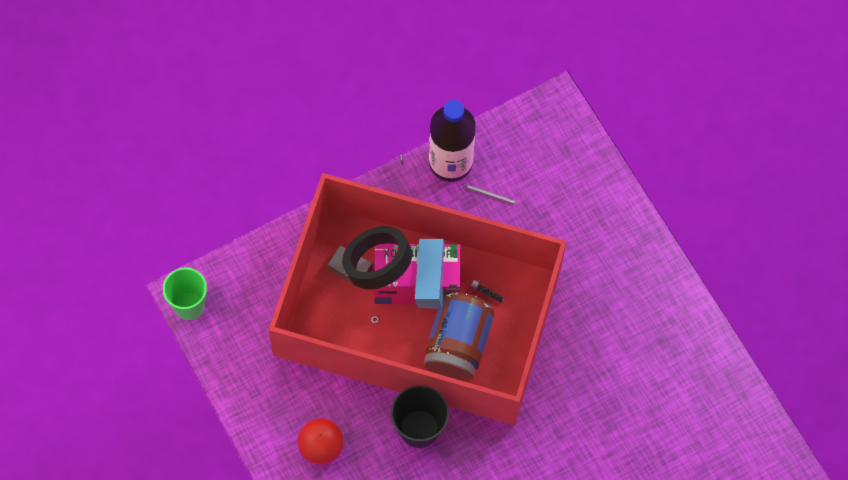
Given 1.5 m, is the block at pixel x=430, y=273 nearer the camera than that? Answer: no
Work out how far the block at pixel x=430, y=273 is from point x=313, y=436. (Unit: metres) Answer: roughly 0.30 m
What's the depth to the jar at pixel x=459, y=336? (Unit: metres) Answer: roughly 3.21 m
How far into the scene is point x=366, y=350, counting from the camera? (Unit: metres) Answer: roughly 3.29 m
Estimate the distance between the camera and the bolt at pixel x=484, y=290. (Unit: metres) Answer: roughly 3.31 m
